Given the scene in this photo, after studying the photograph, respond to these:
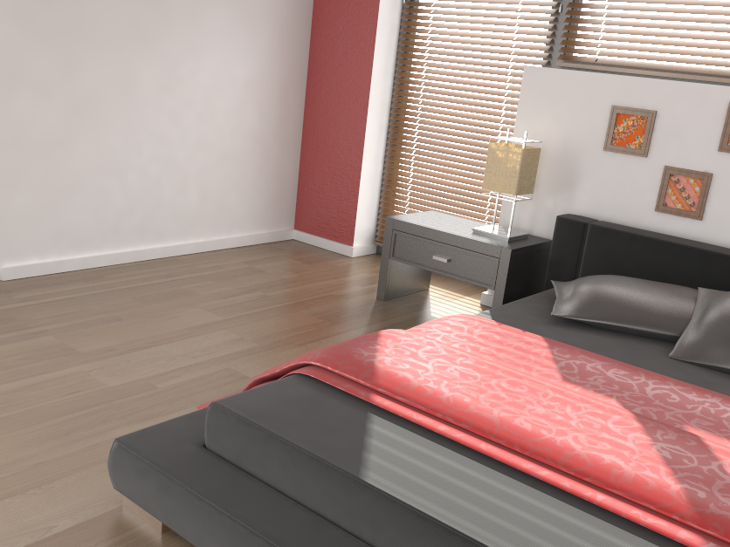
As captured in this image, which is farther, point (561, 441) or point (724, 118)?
point (724, 118)

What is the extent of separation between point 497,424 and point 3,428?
143cm

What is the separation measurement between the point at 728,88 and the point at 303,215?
8.45 ft

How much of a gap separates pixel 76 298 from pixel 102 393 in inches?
39.3

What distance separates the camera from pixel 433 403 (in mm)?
1896

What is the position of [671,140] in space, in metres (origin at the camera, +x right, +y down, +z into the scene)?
(1.31, -0.57, 3.32)

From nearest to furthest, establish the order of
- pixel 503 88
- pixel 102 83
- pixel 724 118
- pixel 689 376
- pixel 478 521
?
pixel 478 521
pixel 689 376
pixel 724 118
pixel 102 83
pixel 503 88

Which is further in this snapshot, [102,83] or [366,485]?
[102,83]

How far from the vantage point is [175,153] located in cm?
411

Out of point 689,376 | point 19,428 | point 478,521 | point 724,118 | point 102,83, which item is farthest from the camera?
point 102,83

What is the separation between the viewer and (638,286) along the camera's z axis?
286 centimetres

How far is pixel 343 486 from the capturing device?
1.61 m

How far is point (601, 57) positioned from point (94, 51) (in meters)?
2.42

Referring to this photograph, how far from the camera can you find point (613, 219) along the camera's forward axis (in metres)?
3.53

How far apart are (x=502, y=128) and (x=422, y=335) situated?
2084 mm

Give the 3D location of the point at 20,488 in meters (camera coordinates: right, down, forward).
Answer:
(-0.88, 0.55, 1.96)

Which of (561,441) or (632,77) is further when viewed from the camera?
(632,77)

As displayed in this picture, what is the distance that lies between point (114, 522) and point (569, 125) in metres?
2.66

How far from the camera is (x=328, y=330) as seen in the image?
11.1ft

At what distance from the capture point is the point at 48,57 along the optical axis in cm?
346

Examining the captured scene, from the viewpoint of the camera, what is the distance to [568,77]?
3578 millimetres

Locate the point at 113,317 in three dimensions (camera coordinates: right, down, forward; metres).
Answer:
(-1.05, 0.19, 3.22)

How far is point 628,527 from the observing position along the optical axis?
1.53 m
